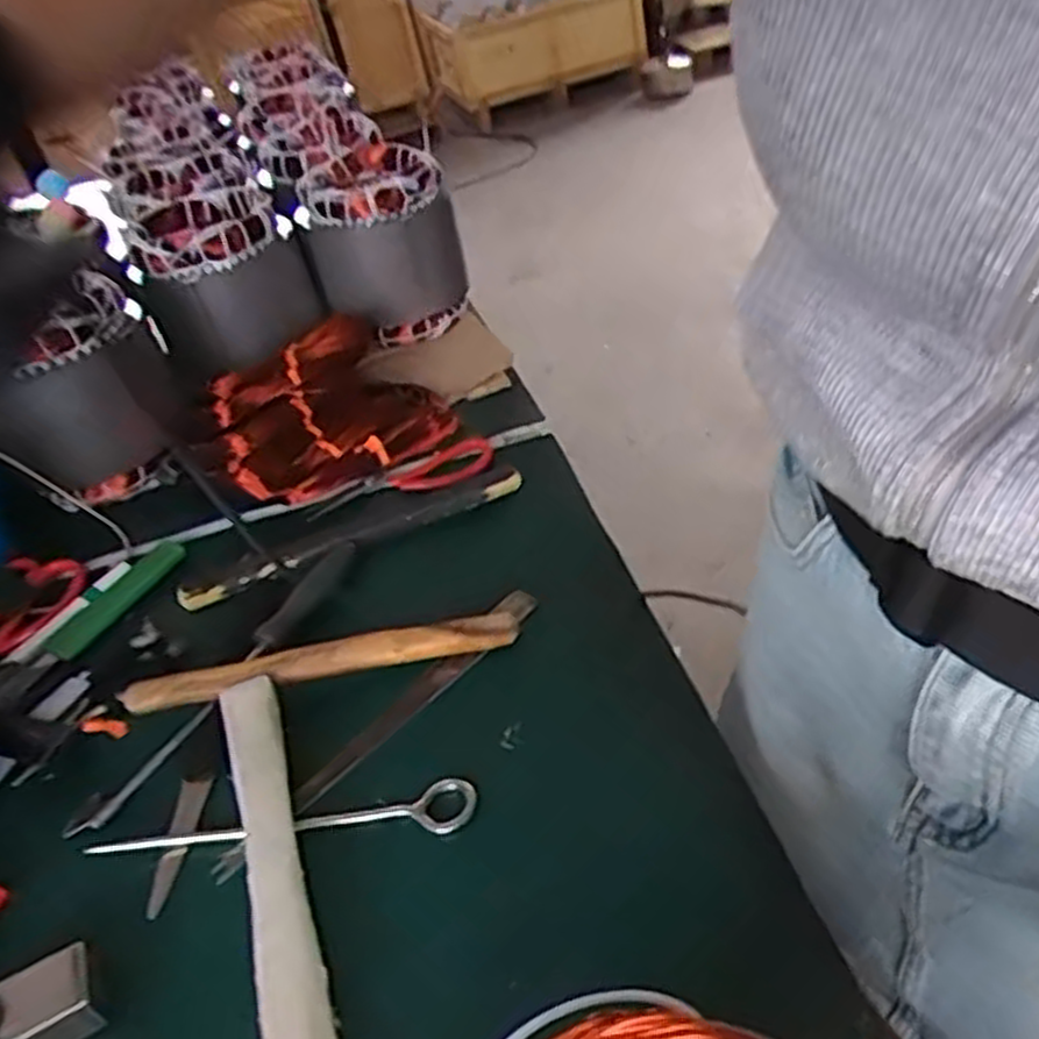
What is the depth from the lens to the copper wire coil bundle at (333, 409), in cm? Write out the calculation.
Edges: (227, 479), (431, 392)
Real size parallel to the image plane ≈ 19.9 cm
Apparent size = √((431 − 227)² + (479 − 392)²) = 222 px
Focal length ≈ 920 px
Distance = focal length × real size ÷ apparent size = 920 × 19.9 ÷ 222 = 82.5 cm
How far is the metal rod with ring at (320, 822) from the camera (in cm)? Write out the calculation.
Edges: (84, 854), (469, 780)
Real size parallel to the image plane ≈ 22.0 cm
Apparent size = √((469 − 84)² + (854 − 780)²) = 392 px
Distance = focal length × real size ÷ apparent size = 920 × 22.0 ÷ 392 = 51.6 cm
